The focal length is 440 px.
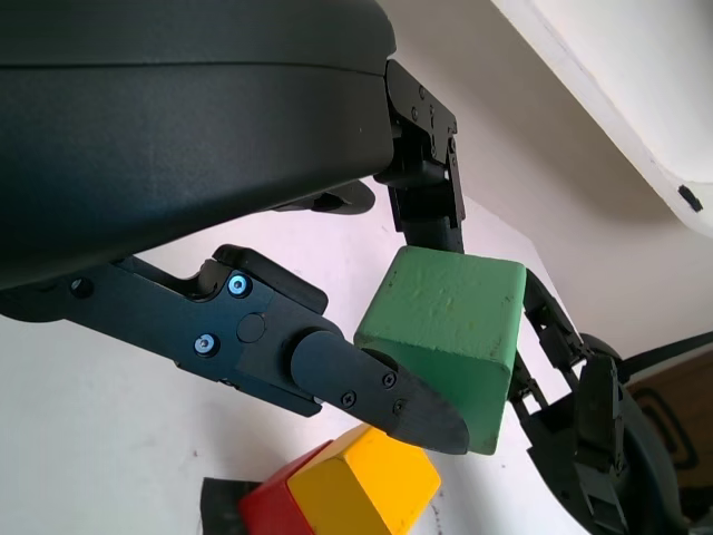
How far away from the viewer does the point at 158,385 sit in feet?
0.782

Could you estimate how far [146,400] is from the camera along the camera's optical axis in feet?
0.755

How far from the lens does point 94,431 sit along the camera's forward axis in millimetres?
208

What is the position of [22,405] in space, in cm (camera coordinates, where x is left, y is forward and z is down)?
(15.2, 19.7, 6.4)

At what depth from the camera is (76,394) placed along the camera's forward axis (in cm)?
21.2

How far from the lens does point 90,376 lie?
0.220m

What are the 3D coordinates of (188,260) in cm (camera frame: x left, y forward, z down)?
(11.6, 30.4, -0.2)

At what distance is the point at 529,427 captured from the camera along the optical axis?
1.004 feet

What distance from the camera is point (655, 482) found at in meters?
0.254

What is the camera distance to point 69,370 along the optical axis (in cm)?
21.6

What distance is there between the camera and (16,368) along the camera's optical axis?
0.203m
